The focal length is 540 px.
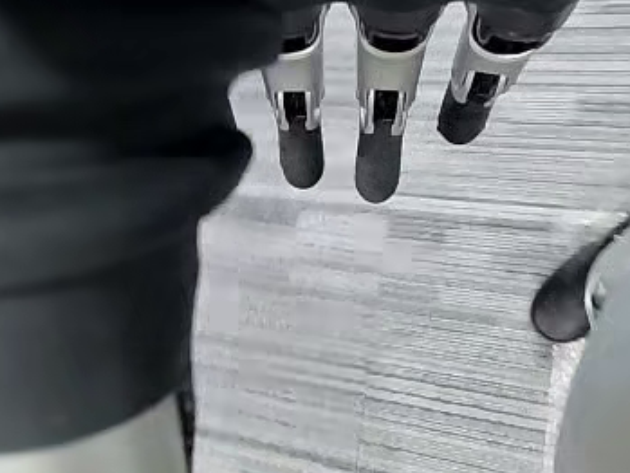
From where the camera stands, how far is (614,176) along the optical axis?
1.650ft

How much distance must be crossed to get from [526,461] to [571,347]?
11.4 cm

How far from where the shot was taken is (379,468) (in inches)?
21.99

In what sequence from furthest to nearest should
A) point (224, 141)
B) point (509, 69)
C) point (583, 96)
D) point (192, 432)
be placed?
point (583, 96), point (509, 69), point (192, 432), point (224, 141)

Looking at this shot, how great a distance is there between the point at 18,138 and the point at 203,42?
0.02 m

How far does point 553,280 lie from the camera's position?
0.51m

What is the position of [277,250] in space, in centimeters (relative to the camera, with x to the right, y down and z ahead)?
(-4.2, 1.4, 61.6)

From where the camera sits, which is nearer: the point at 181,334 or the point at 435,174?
the point at 181,334

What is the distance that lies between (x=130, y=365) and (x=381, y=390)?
1.734 ft

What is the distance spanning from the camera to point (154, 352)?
0.07 m

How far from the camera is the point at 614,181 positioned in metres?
0.50

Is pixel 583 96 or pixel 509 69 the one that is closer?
pixel 509 69

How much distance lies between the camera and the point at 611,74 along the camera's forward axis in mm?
511

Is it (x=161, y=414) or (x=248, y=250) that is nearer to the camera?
(x=161, y=414)

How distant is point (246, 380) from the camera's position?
2.025ft

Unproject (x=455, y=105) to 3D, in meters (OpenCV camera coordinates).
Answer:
(0.041, -0.039, 0.156)

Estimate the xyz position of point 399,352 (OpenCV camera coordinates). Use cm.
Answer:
(8.7, 11.8, 56.0)

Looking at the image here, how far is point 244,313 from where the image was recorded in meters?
0.62

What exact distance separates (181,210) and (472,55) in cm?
9.6

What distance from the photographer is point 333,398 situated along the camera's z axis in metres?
0.58

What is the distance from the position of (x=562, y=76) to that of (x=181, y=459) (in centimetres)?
55.3

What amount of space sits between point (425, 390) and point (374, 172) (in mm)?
422

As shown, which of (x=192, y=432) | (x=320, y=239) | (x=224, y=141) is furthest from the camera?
(x=320, y=239)
